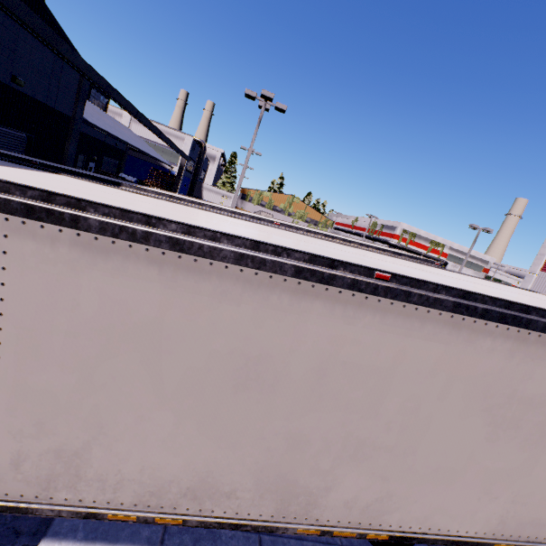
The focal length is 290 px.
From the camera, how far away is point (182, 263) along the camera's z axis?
220cm

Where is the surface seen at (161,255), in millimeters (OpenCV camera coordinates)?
(-850, -131, 2172)

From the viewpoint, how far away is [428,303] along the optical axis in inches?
99.9

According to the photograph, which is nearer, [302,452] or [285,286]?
[285,286]

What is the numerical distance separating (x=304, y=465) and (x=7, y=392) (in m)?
2.64

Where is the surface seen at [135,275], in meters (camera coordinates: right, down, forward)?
(-1.05, 0.02, 2.18)

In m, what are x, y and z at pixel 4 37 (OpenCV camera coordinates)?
(-9.48, -8.30, 9.95)

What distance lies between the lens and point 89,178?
21.2ft

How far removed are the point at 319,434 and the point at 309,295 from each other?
1.39 meters

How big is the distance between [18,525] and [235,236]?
4615 millimetres

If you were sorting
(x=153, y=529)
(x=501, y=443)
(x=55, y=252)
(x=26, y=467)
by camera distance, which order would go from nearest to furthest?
(x=55, y=252) < (x=26, y=467) < (x=501, y=443) < (x=153, y=529)

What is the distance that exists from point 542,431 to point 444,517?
1398 mm

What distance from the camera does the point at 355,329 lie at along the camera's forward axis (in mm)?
2527

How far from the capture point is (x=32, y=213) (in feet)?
6.50

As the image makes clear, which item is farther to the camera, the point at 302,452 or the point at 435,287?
the point at 302,452

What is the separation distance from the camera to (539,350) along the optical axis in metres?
2.83

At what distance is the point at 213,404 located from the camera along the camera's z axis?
8.31 feet

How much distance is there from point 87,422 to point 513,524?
15.5 ft

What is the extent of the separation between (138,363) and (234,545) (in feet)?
10.1

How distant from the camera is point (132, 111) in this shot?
7463 millimetres

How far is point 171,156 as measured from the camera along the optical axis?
38535 mm

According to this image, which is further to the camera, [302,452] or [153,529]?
[153,529]

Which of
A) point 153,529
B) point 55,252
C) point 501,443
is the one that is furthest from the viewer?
point 153,529
